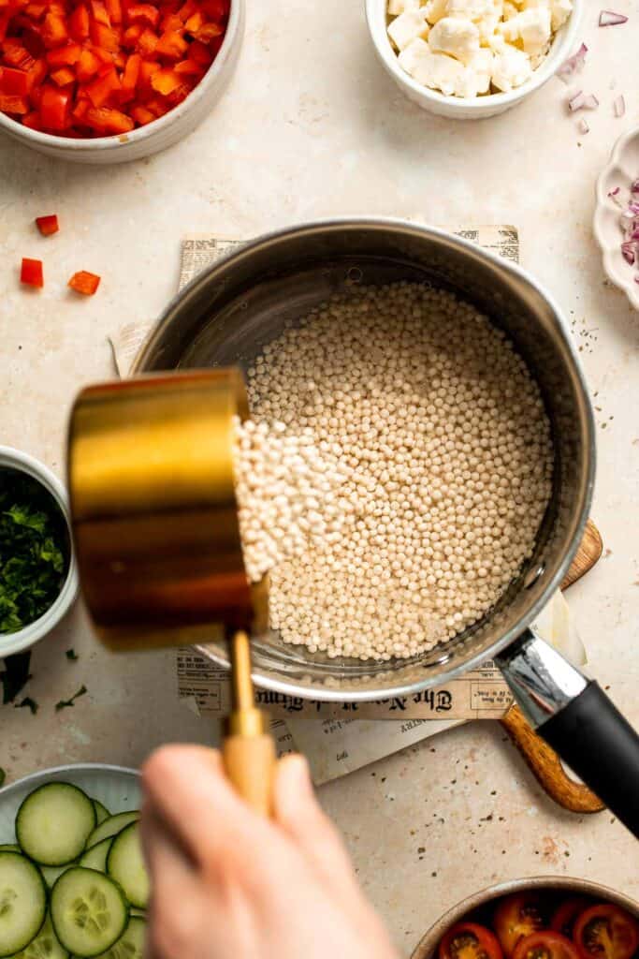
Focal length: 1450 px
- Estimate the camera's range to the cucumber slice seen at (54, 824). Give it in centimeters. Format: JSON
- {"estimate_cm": 60.9}
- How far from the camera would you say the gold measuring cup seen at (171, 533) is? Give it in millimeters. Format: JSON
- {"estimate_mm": 442}
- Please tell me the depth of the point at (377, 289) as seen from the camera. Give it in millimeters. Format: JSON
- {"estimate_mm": 625}
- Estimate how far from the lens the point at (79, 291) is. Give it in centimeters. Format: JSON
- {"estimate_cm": 64.9}
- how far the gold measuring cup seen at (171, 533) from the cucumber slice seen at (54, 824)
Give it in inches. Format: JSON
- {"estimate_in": 8.7}
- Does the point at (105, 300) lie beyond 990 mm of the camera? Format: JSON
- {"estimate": false}
